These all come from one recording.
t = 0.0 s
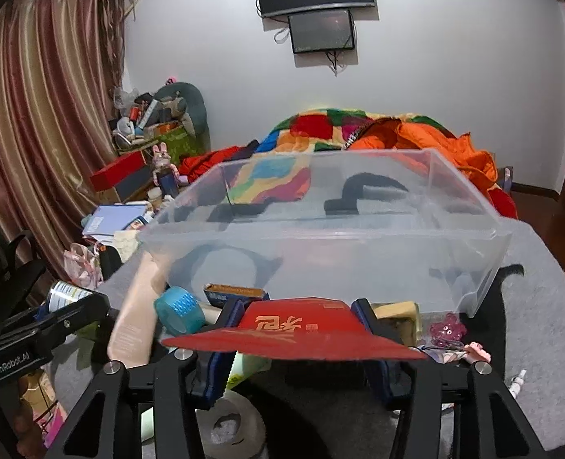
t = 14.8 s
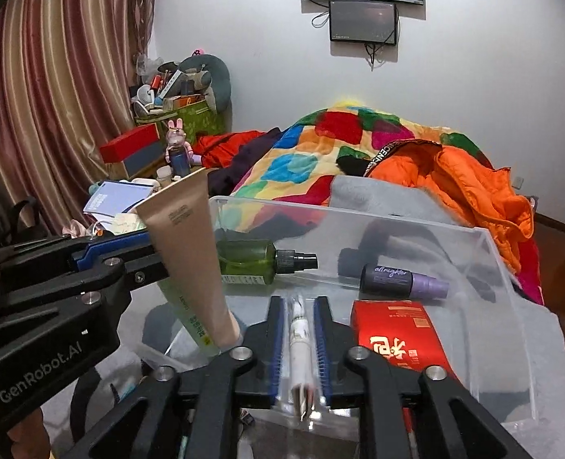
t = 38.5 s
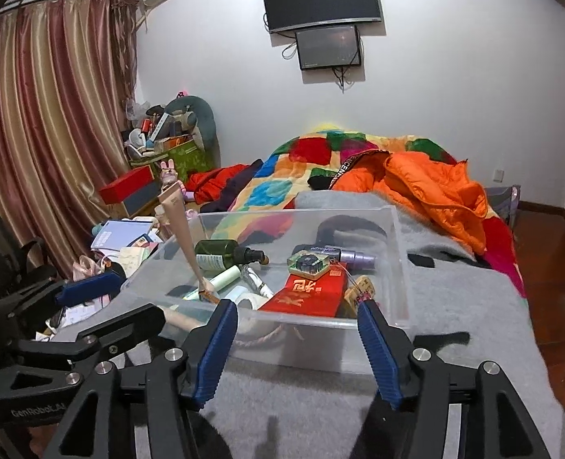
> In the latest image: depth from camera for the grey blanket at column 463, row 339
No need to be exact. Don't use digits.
one hundred sixty-two millimetres
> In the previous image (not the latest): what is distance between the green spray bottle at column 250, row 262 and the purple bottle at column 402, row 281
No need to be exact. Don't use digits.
one hundred thirty-three millimetres
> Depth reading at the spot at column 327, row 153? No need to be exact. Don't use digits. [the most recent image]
eight hundred fifty-eight millimetres
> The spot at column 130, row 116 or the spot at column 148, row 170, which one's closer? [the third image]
the spot at column 148, row 170
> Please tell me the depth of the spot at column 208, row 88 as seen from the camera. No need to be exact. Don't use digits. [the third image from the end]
one thousand six hundred seventy-one millimetres
